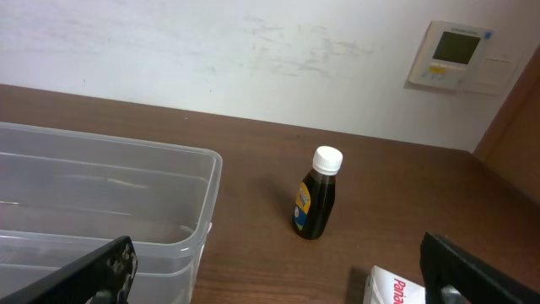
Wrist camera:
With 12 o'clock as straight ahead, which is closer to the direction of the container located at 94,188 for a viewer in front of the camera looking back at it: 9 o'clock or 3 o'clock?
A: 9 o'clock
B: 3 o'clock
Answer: B
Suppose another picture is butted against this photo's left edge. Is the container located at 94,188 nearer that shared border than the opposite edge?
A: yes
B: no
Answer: A
